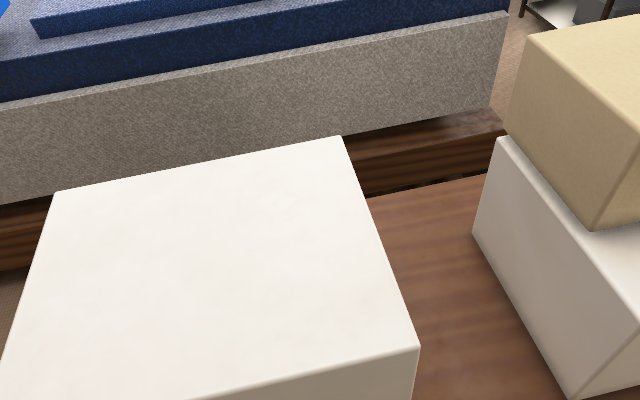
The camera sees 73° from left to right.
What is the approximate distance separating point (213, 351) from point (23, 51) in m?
1.042

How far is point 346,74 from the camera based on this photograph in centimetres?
127.3

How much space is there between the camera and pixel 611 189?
55.4 centimetres

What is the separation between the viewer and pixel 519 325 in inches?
32.38

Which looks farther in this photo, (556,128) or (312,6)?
(312,6)

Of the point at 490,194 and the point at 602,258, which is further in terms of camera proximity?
the point at 490,194

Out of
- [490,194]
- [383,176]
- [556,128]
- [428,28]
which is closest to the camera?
[556,128]

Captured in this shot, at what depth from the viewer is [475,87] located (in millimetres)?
1401

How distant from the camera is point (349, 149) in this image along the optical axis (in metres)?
1.498

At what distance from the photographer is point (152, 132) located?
1282mm

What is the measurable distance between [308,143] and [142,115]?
2.243 ft

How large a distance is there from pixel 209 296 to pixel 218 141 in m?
0.851

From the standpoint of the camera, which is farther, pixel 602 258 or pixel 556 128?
pixel 556 128

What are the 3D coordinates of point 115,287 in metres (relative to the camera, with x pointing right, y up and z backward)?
(-0.287, -0.123, -0.604)

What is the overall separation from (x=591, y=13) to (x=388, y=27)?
5.180 ft

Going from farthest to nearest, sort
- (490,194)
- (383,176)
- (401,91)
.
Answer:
(383,176)
(401,91)
(490,194)

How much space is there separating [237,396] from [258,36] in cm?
95.7

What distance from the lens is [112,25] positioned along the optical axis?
116.6 centimetres

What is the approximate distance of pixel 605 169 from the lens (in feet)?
1.825

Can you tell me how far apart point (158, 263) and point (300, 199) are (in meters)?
0.232

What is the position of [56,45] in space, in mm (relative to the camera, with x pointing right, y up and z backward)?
(-689, 404, -1123)

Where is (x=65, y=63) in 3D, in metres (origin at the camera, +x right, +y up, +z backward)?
(-0.666, 0.357, -1.124)

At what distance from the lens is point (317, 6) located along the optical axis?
1.149m
